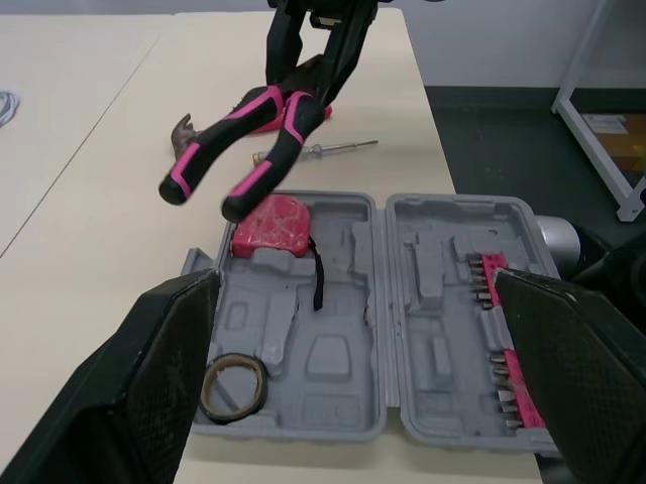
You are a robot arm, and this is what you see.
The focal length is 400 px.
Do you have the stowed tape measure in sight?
yes
